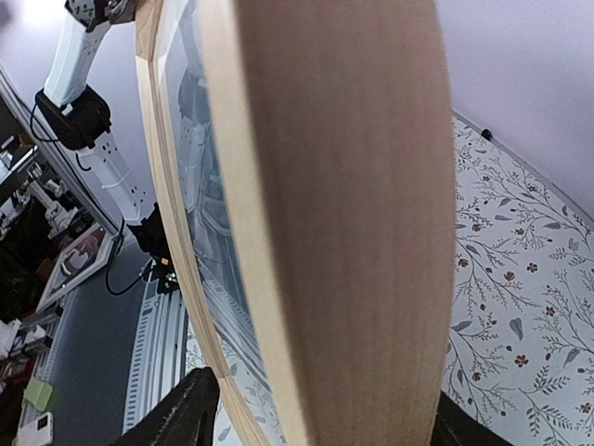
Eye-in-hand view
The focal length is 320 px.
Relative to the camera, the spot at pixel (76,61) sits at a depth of 32.8 centimetres.
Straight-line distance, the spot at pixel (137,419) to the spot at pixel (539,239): 71.2 centimetres.
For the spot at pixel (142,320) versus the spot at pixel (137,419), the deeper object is the spot at pixel (142,320).
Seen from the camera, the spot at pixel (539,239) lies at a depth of 38.8 centimetres.
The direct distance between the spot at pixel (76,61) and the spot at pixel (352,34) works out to 47.5 centimetres.
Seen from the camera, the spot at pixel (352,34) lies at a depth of 3.8 centimetres.
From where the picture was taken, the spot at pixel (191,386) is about 7.7 centimetres away.
